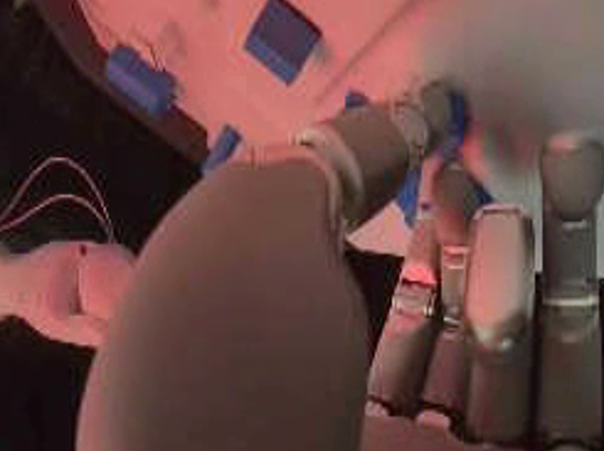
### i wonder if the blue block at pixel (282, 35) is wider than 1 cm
Yes.

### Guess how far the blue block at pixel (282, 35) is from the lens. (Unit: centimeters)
10.9 cm.

